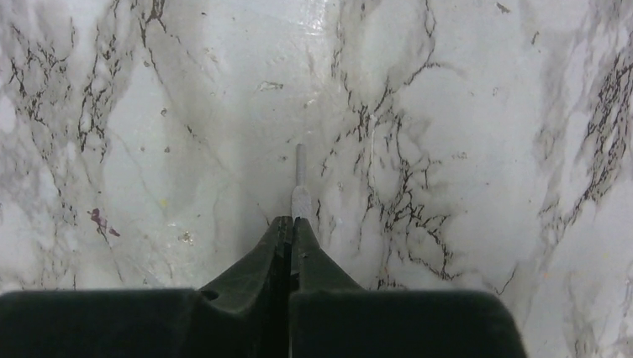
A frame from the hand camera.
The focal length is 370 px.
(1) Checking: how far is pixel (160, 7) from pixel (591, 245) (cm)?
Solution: 21.9 centimeters.
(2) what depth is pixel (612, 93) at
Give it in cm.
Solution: 16.8 centimeters.
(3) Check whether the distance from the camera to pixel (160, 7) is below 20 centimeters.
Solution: Yes.
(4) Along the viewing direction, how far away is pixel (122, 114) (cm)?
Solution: 13.9 centimeters.
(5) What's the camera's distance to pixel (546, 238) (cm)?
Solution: 17.3 centimeters.
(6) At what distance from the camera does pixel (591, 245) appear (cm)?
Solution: 17.7 centimeters.
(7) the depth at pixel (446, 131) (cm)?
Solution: 15.9 centimeters.
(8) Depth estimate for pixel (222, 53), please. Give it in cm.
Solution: 14.1 centimeters.
